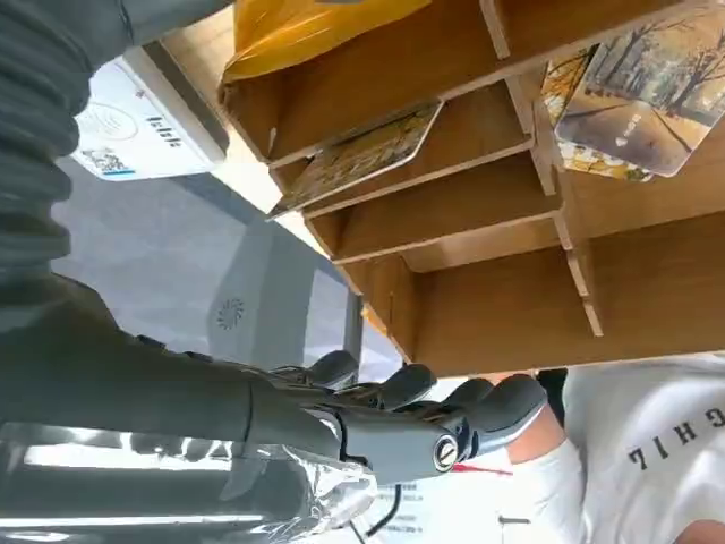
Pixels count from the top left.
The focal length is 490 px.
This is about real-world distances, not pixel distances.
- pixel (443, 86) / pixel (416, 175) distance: 1.3 in.
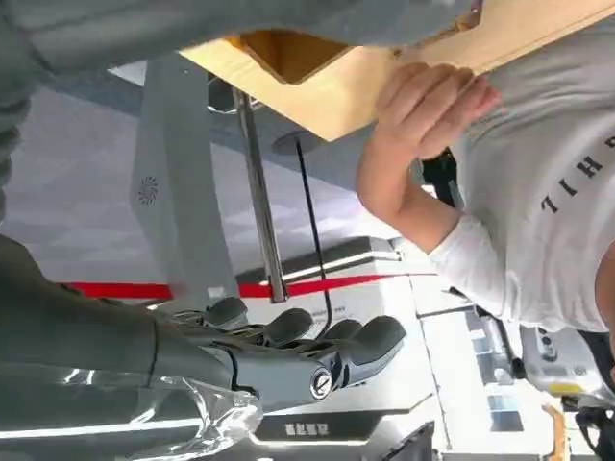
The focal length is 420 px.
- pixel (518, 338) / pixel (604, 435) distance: 14.7 in.
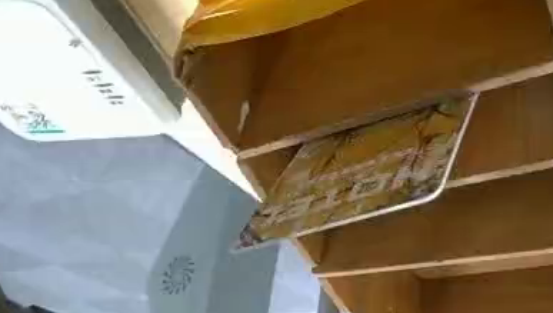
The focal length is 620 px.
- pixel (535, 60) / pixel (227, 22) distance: 3.1 in.
